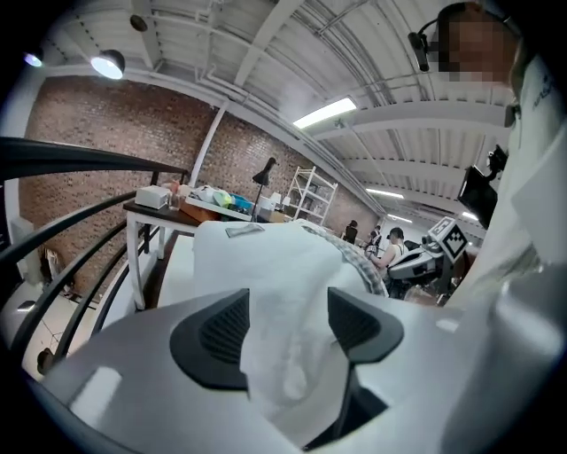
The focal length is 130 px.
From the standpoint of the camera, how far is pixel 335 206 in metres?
4.554

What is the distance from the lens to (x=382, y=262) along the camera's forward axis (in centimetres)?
130.4

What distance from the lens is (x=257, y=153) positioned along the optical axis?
275.6 cm

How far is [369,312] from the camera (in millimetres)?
50

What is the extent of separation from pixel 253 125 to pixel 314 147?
60.73 inches

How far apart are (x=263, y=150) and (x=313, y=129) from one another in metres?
1.243

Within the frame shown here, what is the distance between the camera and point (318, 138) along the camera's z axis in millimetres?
2698

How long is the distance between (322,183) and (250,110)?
8.166 ft

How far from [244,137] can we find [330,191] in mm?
2745

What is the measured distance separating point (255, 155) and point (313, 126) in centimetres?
148.5

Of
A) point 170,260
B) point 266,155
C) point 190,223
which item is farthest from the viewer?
point 266,155

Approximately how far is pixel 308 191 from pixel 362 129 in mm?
1648

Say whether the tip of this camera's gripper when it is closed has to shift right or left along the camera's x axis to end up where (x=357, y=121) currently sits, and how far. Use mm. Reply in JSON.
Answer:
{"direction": "right", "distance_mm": 1160}

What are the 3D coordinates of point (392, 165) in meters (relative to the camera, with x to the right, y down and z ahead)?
(2.588, -1.465, 2.677)

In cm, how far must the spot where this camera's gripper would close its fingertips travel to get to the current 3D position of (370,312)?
6.8

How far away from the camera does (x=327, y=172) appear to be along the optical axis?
3896 mm

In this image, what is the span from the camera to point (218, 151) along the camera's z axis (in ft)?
7.669

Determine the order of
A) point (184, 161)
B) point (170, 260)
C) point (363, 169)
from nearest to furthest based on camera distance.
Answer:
1. point (170, 260)
2. point (184, 161)
3. point (363, 169)

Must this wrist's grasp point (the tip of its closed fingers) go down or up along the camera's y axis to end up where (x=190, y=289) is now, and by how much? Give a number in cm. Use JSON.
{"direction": "down", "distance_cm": 9.2}

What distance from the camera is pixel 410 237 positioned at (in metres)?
4.255

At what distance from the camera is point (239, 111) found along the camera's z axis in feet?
7.264

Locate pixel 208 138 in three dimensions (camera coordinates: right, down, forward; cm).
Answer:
(-147.9, -160.6, 205.3)

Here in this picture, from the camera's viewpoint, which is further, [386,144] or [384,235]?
[384,235]

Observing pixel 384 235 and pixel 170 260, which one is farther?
pixel 384 235

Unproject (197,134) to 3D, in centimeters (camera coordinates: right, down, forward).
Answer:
(-175.1, -174.6, 202.0)

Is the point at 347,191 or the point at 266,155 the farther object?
the point at 347,191

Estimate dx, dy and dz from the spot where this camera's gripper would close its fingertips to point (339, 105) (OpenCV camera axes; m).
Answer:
(0.637, -1.521, 1.168)
